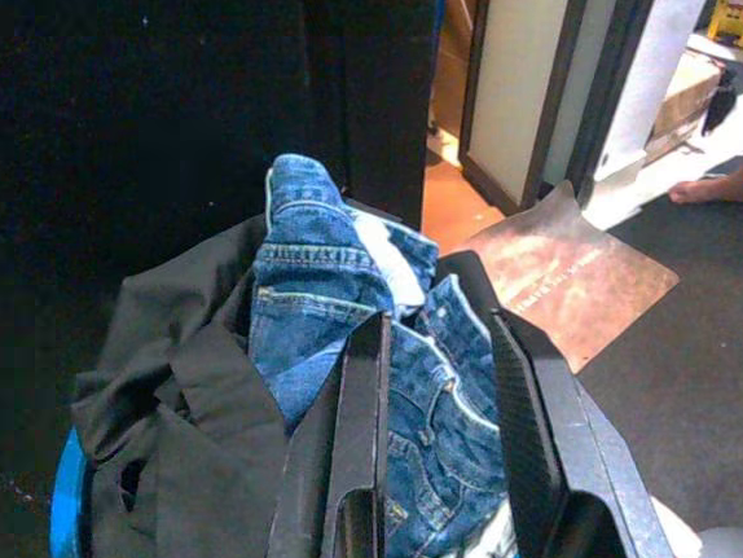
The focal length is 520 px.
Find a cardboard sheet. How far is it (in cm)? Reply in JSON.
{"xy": [568, 271], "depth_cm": 106.4}
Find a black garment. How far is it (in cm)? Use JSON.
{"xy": [168, 446], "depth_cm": 20.6}
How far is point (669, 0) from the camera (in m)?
0.973
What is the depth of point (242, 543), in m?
0.184
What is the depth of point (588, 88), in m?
1.044
